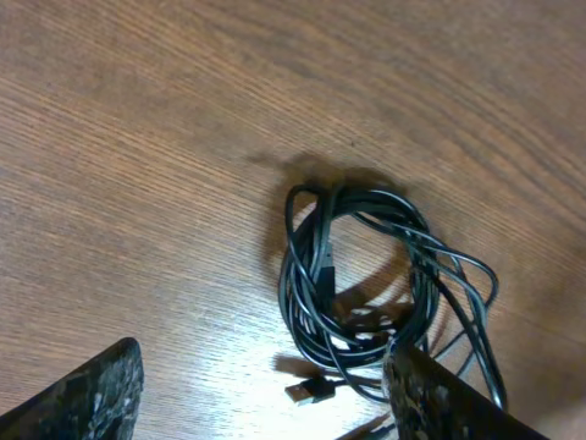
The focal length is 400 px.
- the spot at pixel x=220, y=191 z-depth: 0.187 m
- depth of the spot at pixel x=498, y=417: 0.063 m
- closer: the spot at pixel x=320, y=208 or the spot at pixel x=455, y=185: the spot at pixel x=320, y=208
